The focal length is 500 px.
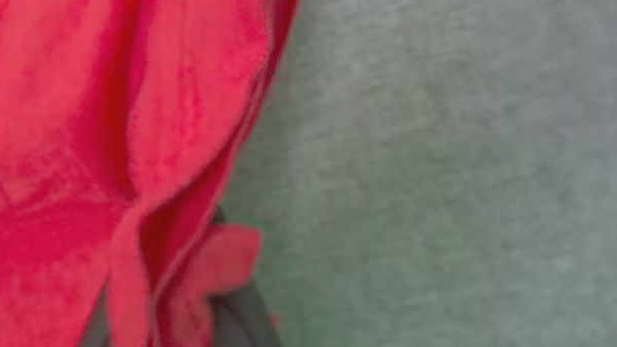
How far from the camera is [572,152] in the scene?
0.364 ft

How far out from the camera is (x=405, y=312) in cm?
10.8

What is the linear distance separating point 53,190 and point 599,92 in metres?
0.11

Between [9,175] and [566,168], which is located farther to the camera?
[566,168]

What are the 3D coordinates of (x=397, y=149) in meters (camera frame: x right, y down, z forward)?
(0.017, -0.005, 0.109)

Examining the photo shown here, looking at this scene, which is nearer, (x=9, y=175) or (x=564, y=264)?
(x=9, y=175)

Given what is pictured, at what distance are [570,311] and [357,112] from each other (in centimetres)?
5.5

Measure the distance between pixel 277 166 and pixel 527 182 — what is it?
48 mm

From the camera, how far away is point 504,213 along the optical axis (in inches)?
4.31

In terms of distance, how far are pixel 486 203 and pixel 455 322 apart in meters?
0.02

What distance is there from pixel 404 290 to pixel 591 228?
36mm

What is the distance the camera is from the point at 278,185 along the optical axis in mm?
107

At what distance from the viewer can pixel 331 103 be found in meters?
0.11

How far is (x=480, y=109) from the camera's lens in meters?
0.11

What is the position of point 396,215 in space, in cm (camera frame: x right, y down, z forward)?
(1.7, 0.8, 10.8)

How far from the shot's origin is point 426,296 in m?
0.11

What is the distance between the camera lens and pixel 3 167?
88 mm

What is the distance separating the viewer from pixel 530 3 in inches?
4.42

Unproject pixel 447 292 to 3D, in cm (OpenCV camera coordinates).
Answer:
(2.6, 2.3, 10.8)

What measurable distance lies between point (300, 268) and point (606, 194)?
2.31 inches
